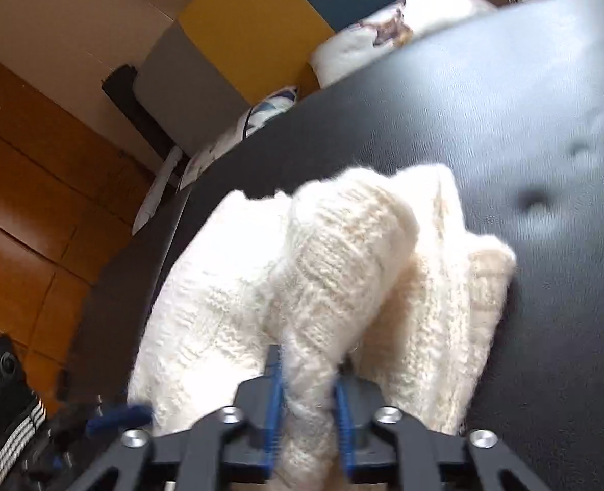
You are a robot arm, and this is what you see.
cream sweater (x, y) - column 347, row 281
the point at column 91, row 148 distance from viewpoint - 53in.
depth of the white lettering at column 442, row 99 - Not in frame.
